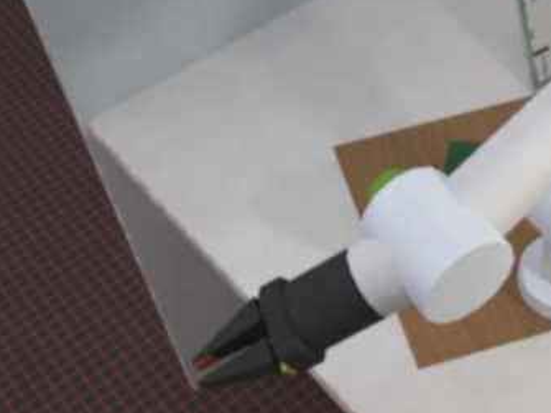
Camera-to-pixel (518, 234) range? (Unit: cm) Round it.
About 122 centimetres.
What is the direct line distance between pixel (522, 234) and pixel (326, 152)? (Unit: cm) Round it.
About 32 centimetres.
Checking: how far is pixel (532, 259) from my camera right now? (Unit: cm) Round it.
About 115 centimetres.
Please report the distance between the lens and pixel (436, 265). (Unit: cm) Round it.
About 73 centimetres.
